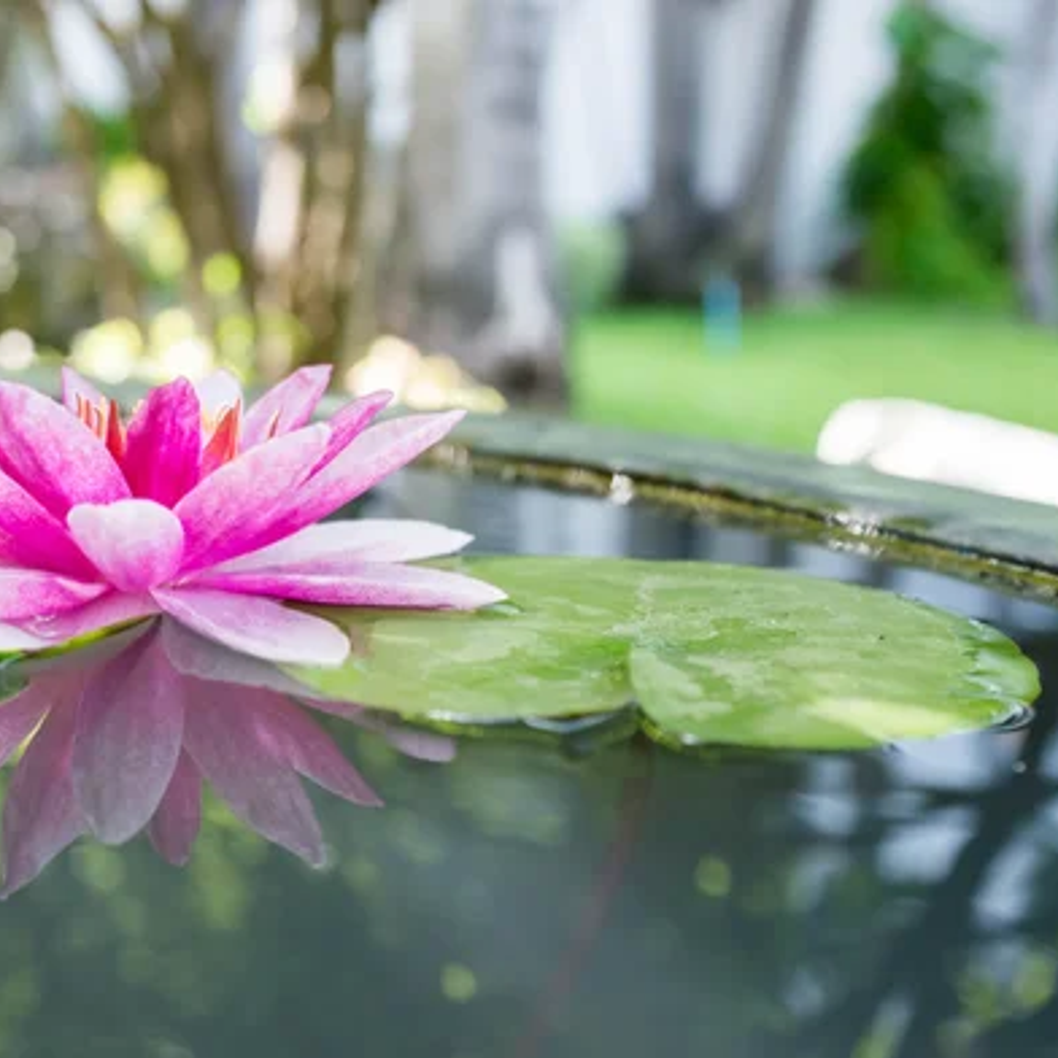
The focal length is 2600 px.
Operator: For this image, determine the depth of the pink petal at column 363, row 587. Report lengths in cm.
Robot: Its depth is about 45.9 cm.
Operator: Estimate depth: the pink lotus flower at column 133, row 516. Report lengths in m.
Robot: It's 0.431 m away.
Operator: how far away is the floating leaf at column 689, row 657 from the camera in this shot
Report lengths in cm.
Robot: That's 44.6 cm.
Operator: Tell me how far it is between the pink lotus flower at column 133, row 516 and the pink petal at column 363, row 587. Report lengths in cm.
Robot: ~4.9 cm
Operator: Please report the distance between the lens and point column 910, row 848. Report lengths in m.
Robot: Approximately 0.380 m.
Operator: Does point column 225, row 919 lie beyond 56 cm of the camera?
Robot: no
